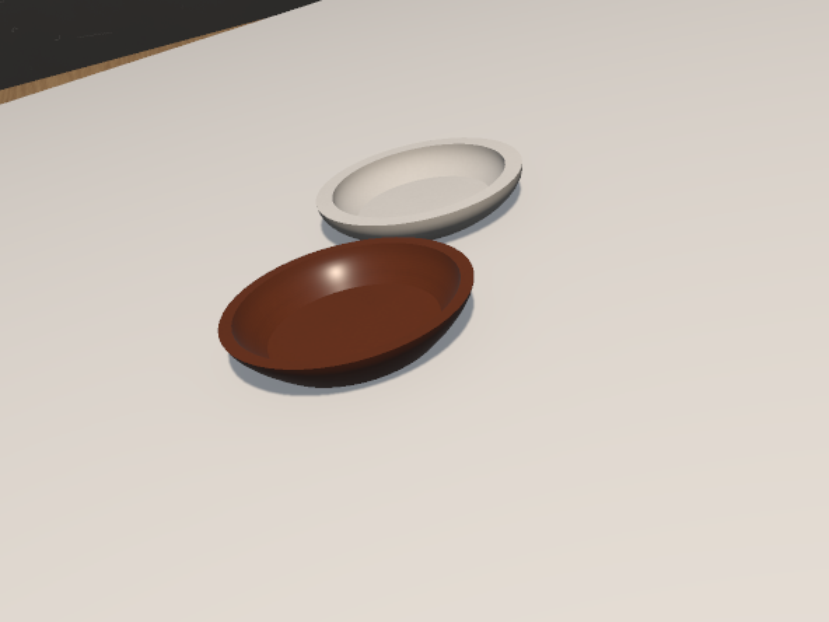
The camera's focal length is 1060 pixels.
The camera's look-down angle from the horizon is 28°.
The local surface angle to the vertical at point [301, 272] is 31°.
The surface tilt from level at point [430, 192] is 0°.
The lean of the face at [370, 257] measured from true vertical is 34°.
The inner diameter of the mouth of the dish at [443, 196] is 4 cm.
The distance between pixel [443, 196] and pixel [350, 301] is 5 cm.
